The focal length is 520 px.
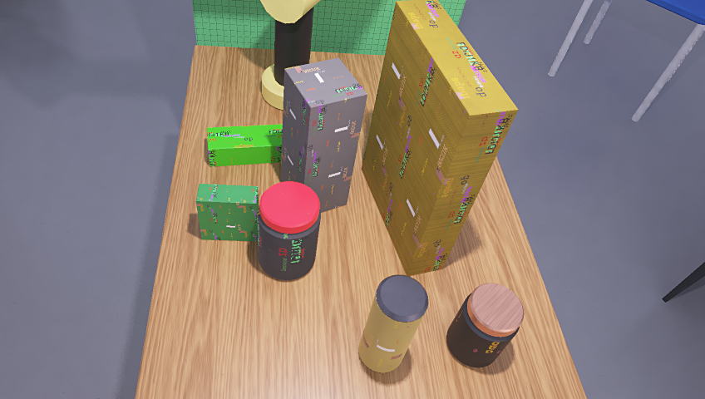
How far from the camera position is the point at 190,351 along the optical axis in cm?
59.0

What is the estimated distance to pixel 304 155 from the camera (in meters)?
0.64

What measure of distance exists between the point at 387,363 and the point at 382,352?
0.087 feet

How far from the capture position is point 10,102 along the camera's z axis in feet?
5.66

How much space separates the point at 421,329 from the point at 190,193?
1.197 ft

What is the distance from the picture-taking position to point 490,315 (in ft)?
1.83

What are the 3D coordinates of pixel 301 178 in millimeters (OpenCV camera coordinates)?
(-66, -27, 675)

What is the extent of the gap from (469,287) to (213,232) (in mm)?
342

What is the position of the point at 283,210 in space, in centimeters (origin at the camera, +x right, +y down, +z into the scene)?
(-7.8, 1.3, 59.0)

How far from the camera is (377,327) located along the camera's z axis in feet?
1.74

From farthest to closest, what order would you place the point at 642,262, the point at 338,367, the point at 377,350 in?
the point at 642,262
the point at 338,367
the point at 377,350

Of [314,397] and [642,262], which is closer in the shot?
[314,397]

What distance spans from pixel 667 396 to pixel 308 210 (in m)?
1.25

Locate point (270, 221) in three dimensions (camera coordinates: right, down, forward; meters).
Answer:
(-0.091, 0.024, 0.580)

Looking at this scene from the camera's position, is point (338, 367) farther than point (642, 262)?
No

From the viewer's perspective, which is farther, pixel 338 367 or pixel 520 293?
pixel 520 293

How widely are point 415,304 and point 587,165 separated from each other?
1.60 metres

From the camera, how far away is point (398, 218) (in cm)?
68.7

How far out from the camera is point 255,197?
640 millimetres

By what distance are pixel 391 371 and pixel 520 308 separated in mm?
162

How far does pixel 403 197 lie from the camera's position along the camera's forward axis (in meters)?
0.66

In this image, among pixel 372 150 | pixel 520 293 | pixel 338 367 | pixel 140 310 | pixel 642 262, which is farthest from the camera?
pixel 642 262

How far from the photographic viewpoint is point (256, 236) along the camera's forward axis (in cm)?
68.6
